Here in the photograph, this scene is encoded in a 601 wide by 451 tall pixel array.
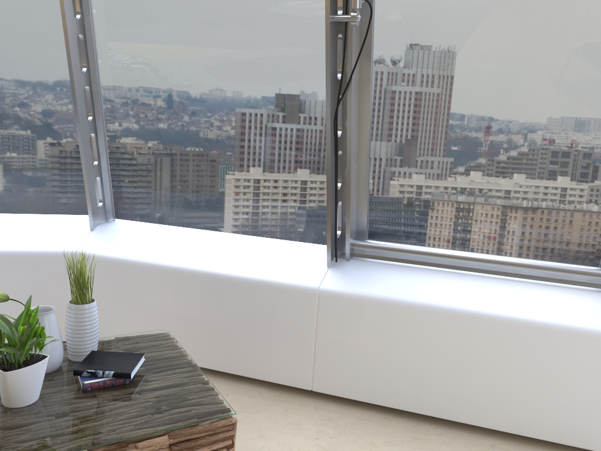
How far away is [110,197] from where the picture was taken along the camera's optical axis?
3.58m

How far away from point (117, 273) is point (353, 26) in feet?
6.34

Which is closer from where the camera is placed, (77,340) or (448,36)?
(77,340)

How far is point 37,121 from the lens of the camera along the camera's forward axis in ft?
10.8

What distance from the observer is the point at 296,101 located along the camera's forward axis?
289 centimetres

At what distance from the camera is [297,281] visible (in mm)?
2787

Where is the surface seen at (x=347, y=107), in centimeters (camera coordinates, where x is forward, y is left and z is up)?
(258, -23, 59)

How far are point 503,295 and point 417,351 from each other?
0.52m

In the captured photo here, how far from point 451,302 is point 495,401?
516mm

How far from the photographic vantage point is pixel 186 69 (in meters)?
3.02

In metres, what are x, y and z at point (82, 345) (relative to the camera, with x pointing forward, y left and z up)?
(2.17, 0.91, -0.50)

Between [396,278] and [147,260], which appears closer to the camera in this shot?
[396,278]

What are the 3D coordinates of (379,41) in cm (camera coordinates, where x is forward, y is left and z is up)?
(262, -40, 92)

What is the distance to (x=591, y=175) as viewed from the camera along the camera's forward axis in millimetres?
2571

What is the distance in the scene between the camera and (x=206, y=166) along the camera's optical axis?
3255 mm

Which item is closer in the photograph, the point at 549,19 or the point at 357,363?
the point at 549,19

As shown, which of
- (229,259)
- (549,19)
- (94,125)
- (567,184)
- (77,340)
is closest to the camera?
(77,340)

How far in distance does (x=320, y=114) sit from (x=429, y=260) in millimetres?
1005

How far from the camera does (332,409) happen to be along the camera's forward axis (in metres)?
2.75

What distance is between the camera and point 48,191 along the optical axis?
11.6 feet

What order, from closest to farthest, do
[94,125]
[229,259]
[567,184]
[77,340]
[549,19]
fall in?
[77,340], [549,19], [567,184], [229,259], [94,125]

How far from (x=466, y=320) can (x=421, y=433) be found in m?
0.61

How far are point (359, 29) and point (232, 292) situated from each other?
5.00ft
